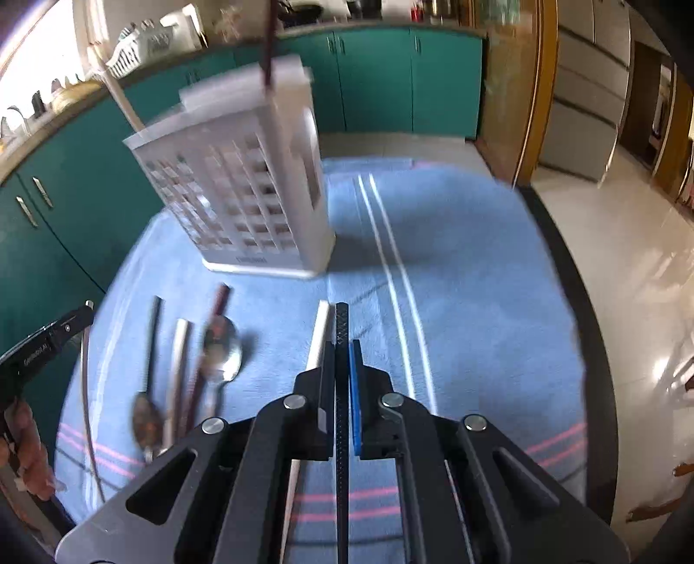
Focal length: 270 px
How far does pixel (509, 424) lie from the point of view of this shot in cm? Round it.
14 centimeters
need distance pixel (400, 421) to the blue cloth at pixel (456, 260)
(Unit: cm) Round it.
19 centimeters
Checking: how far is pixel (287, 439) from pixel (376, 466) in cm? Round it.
11 centimeters
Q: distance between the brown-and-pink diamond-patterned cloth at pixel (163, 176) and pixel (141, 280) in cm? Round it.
Brown-and-pink diamond-patterned cloth not found
